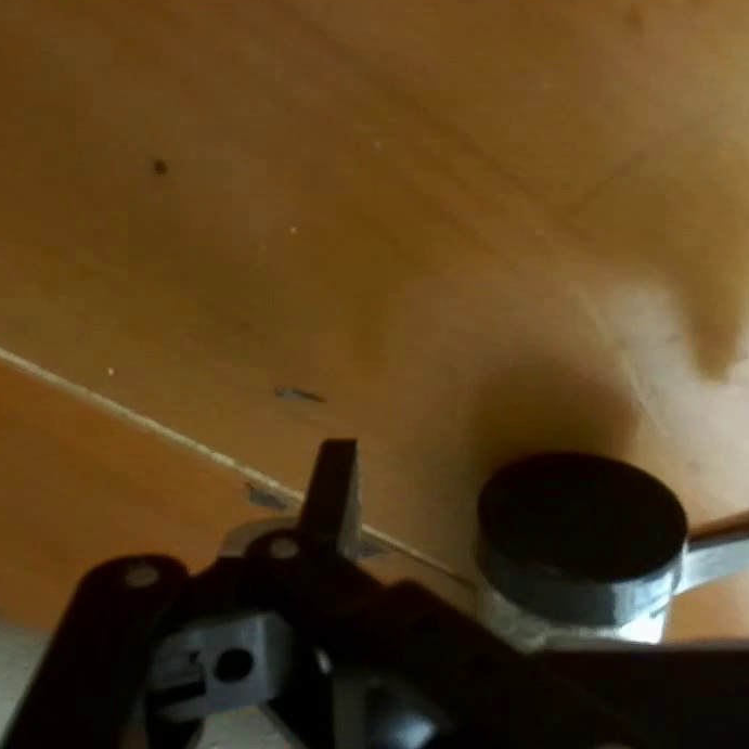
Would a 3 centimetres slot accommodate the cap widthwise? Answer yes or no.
no
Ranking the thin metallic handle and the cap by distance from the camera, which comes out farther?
the thin metallic handle
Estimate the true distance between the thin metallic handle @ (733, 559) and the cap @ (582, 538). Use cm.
about 5.7 centimetres
